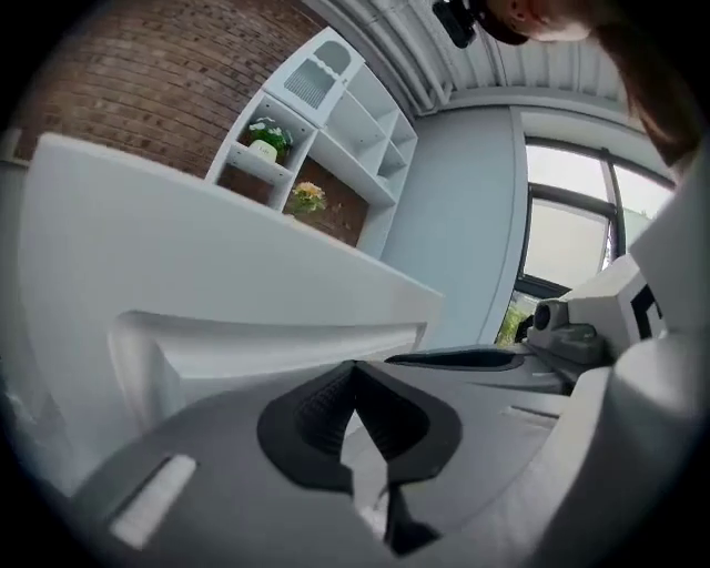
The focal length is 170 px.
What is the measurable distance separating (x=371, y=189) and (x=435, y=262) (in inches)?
27.29

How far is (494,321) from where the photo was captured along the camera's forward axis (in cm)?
86.7

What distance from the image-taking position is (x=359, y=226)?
1364mm

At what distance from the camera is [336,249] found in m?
0.10

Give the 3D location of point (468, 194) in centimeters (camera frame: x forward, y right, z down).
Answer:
(106.8, 88.1, -67.0)

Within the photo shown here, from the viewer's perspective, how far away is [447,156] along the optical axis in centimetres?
119.7

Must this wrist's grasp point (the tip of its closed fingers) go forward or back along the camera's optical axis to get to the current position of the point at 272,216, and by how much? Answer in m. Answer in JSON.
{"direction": "back", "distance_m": 0.040}

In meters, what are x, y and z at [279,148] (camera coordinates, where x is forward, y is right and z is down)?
(0.548, -0.312, -0.548)

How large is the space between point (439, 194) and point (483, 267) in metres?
0.69

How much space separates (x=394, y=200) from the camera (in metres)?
1.07

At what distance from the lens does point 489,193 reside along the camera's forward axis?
968 millimetres

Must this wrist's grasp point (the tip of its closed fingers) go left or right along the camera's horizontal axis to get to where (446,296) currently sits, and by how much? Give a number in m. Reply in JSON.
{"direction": "right", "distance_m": 0.632}

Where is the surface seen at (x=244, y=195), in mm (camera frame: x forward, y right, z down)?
(708, -559, -434)

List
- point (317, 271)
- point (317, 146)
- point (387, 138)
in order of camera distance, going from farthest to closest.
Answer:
point (387, 138) → point (317, 146) → point (317, 271)

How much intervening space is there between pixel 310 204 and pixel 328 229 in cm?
43.3

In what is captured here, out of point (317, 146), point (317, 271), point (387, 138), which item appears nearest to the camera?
point (317, 271)

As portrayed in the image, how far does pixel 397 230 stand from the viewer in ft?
4.60

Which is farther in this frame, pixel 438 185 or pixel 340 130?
pixel 438 185

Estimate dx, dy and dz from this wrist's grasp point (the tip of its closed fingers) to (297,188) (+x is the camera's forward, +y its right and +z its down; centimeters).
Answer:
(57.6, -26.8, -47.8)

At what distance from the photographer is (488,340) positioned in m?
0.86

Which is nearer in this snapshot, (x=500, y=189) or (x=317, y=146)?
(x=317, y=146)

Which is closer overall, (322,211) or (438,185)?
(322,211)

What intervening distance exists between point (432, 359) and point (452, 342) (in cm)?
112.8

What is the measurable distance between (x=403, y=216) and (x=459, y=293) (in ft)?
2.61

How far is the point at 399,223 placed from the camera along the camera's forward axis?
1398 mm

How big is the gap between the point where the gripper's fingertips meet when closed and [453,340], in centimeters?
115.6

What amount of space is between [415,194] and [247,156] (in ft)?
4.32
